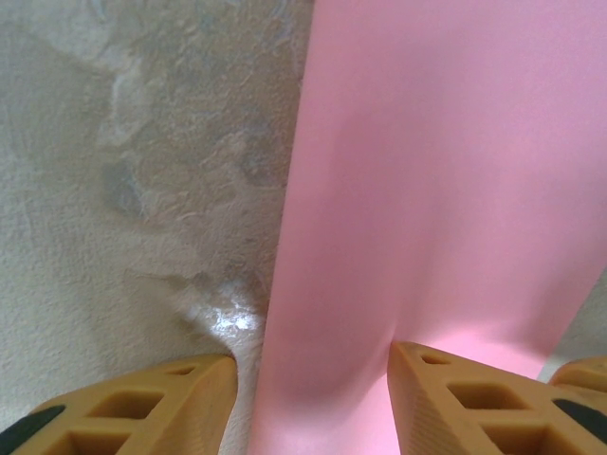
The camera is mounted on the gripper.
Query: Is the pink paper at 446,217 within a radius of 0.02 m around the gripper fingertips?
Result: nope
